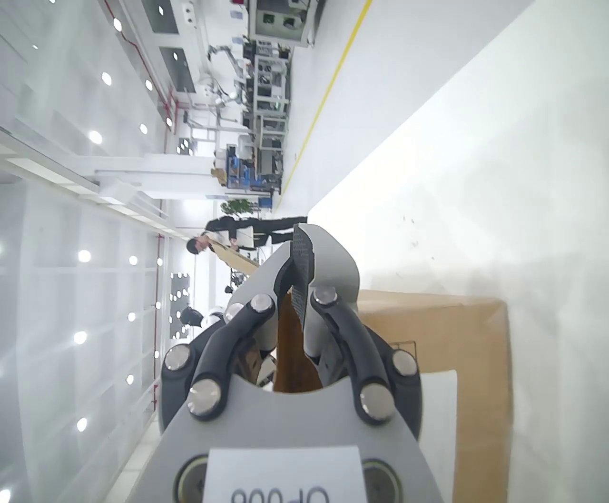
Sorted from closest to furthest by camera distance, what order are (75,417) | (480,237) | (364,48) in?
(480,237), (364,48), (75,417)

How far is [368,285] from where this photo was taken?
1.478 feet

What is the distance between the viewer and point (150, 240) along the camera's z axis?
21.538 ft

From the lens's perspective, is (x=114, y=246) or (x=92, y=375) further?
(x=114, y=246)

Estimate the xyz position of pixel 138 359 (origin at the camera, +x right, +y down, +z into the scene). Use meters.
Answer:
(-3.995, 3.003, 5.457)

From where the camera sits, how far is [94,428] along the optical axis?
3.817m

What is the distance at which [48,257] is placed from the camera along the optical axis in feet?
11.874

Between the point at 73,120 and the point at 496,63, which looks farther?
the point at 73,120

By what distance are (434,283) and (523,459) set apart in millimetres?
183

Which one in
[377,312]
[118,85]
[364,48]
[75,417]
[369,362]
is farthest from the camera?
[118,85]

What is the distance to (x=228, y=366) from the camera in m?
0.062

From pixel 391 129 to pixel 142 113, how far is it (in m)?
6.963

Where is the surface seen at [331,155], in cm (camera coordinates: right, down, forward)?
(33.2, -86.8, 236.0)

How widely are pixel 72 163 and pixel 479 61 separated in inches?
235.06

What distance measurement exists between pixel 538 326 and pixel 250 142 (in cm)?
540.7

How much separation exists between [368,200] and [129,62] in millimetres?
7687

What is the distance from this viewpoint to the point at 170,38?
511.7cm

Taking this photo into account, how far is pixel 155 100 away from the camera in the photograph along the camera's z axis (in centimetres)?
626.5

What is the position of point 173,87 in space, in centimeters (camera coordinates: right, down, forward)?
(-355.3, -427.4, 627.4)

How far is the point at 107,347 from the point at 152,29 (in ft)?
23.756

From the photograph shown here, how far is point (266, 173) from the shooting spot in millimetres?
5095

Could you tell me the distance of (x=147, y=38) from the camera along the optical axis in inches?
200.07

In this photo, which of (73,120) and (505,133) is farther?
(73,120)
